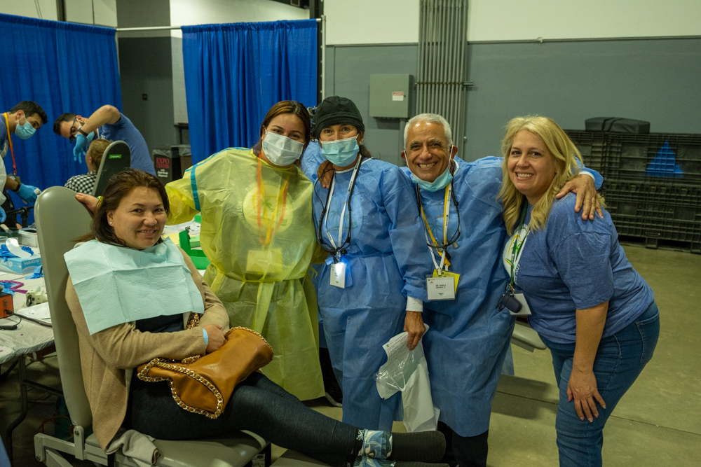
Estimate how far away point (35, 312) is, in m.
1.854
